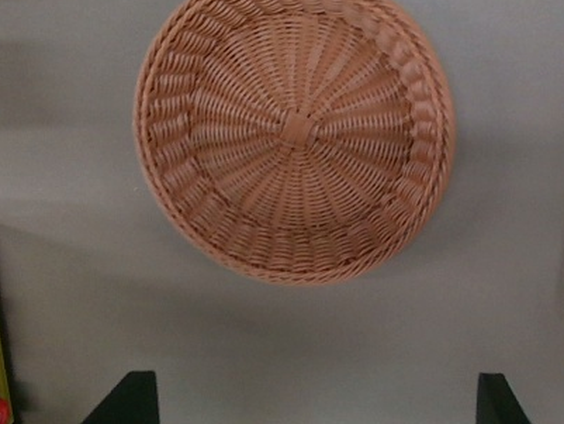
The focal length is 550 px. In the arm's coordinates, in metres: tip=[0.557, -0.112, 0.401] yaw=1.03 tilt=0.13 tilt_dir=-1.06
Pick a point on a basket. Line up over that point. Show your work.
Basket: pixel (294, 120)
Where the gripper would land: (373, 150)
Error right in the picture ≈ -0.077 m
Error up in the picture ≈ 0.029 m
Picture right, in the arm's axes = (cos(yaw), sin(yaw)) = (cos(1.03), sin(1.03)) = (0.515, 0.857)
Picture up, in the arm's axes = (-sin(yaw), cos(yaw)) = (-0.857, 0.515)
Move = error right * picture right + error up * picture up = -0.077 * (0.515, 0.857) + 0.029 * (-0.857, 0.515) = (-0.065, -0.051) m
Goal = tip + move = (0.557, -0.112) + (-0.065, -0.051) = (0.492, -0.163) m
Distance to move = sqrt((-0.065)^2 + (-0.051)^2) = 0.083 m
Lined up before moving (within 0.02 m)? 0.083 >= 0.02, so no
